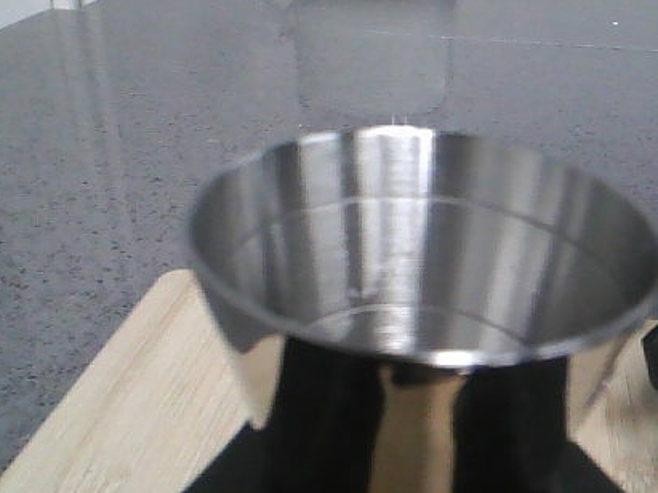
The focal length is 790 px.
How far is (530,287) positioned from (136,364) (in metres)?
0.195

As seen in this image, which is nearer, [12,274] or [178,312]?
[178,312]

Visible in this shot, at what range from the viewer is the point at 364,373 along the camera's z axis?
0.212ft

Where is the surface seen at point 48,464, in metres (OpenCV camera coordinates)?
(-0.080, 0.062, 0.240)

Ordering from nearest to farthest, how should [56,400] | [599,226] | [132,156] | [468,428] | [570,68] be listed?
1. [468,428]
2. [599,226]
3. [56,400]
4. [132,156]
5. [570,68]

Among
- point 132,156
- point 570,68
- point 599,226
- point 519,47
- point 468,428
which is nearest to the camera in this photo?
point 468,428

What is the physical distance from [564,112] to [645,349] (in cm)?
34.9

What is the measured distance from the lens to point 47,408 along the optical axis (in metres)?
0.289

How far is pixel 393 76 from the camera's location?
619mm

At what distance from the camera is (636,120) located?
1.769 ft

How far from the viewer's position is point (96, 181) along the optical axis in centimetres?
44.7

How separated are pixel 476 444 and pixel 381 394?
0.011 meters

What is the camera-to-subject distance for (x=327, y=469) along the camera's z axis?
0.077 meters

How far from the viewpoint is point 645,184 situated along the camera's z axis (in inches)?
17.64

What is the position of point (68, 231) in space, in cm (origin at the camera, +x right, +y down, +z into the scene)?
(-12.6, -0.8, 39.9)

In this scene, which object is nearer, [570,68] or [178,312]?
[178,312]

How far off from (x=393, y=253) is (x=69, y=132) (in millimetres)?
430

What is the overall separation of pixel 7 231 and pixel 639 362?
29.6 cm

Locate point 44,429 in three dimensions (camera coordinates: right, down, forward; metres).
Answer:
(-0.085, 0.055, 0.252)

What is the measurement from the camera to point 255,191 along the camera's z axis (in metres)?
0.102

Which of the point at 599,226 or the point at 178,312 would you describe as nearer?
the point at 599,226

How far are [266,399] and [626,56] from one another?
0.674 metres

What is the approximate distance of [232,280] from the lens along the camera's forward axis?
0.097 m
